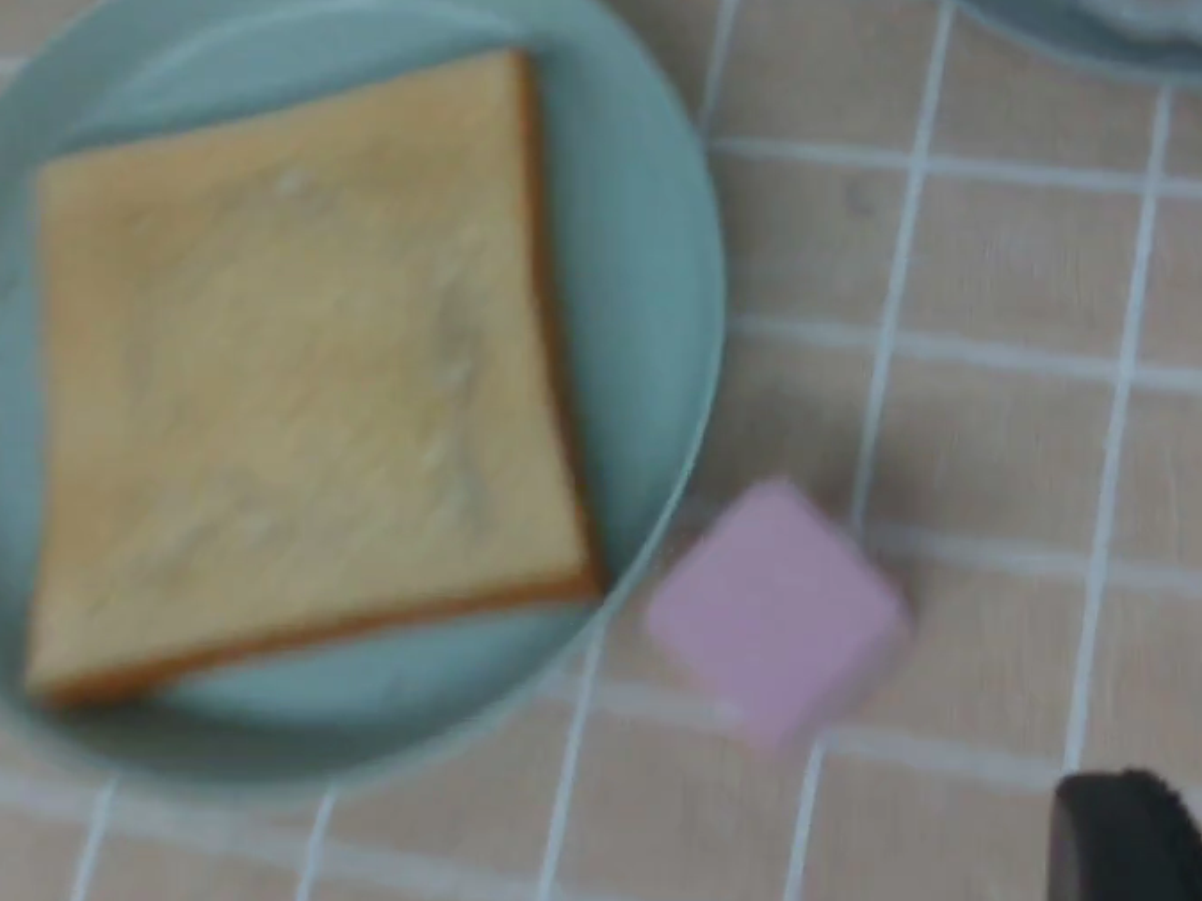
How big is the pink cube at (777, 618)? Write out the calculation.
Actual size ≈ 3.9 cm
Opposite edges: (700, 542), (854, 695)
Size in pixels = √((854 − 700)² + (695 − 542)²) = 217 px
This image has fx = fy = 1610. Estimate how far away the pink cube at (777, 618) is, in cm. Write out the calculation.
Depth = focal length × actual size ÷ size in pixels = 1610 × 3.9 ÷ 217 = 28.9 cm
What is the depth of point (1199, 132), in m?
0.333
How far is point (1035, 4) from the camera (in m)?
0.341
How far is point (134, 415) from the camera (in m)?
0.335
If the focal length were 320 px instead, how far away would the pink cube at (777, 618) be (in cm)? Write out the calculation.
Depth = focal length × actual size ÷ size in pixels = 320 × 3.9 ÷ 217 = 5.8 cm
